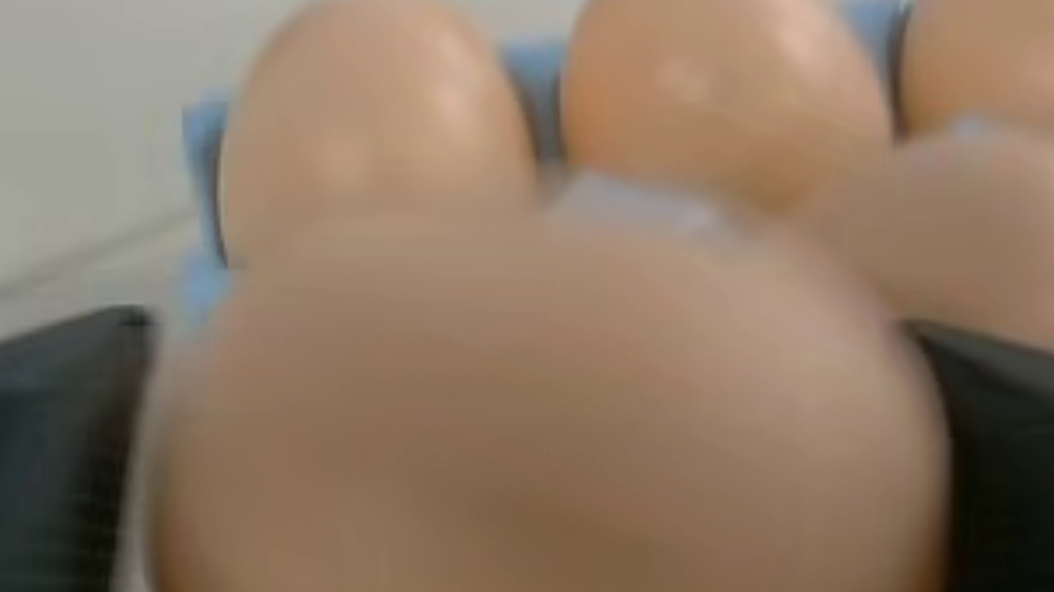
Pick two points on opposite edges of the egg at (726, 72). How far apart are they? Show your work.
True size ≈ 3.9 cm
Opposite edges: (571, 35), (887, 112)
Apparent size = √((887 - 571)² + (112 - 35)²) = 325 px
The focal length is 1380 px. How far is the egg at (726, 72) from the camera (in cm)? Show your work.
Distance = focal length · true size / apparent size = 1380 · 3.9 / 325 = 16.6 cm
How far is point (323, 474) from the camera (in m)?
0.08
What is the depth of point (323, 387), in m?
0.08
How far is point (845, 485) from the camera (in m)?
0.08
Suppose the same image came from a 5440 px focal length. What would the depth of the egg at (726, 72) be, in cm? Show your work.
Distance = focal length · true size / apparent size = 5440 · 3.9 / 325 = 65.3 cm
